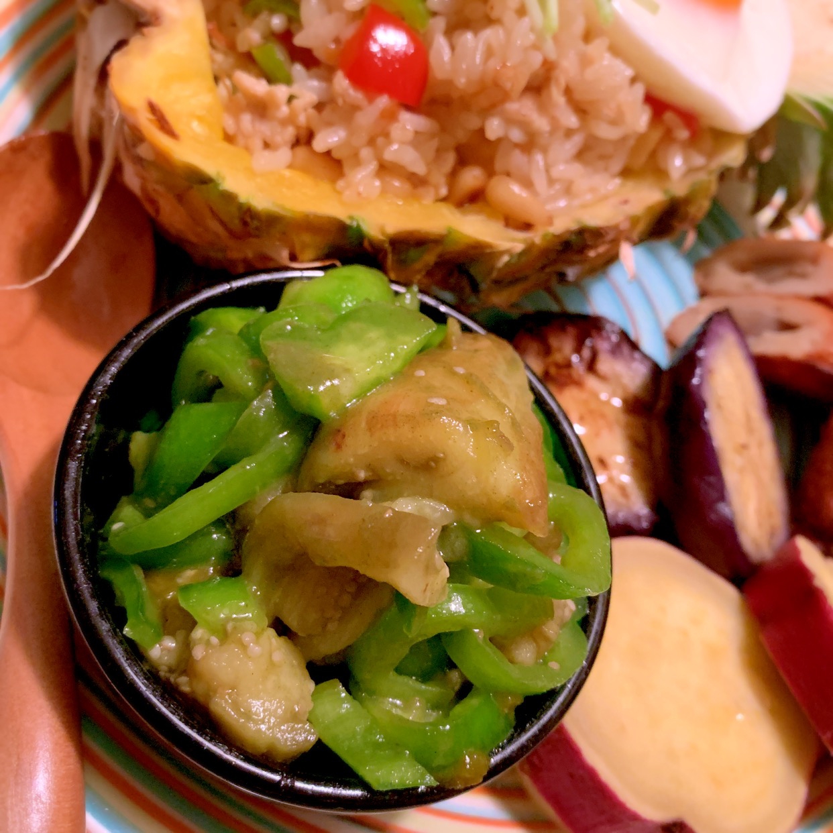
the green bell pepper slice at (432, 623) distance to camera:
20.6 cm.
the black bowl at (100, 620) / the glossy green vegetable at (216, 495) distance:
2.8 cm.
camera-to-black bowl distance:
20.6 cm.
depth diff pixel (102, 715) - the black bowl rim at (137, 673):
4.2 cm.
farther target (pixel (718, 393), the glossy green vegetable at (216, 495)):
Pixel (718, 393).
pixel (102, 715) distance from the green bell pepper slice at (432, 623):
8.1 cm.
